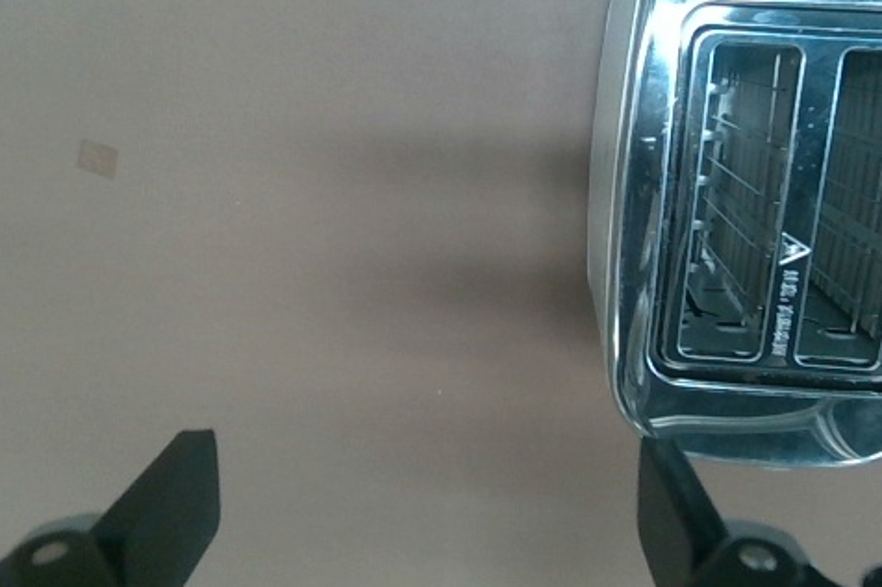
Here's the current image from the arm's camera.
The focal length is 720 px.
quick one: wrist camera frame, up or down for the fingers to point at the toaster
Per the wrist feed, pointing the jaws at the toaster needs a move up.
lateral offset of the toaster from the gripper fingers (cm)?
The sideways correction needed to align the end effector with the toaster is 14.7 cm to the right.
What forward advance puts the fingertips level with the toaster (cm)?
The toaster lies ahead of the gripper tips, along the gripper axis, by 14.3 cm.
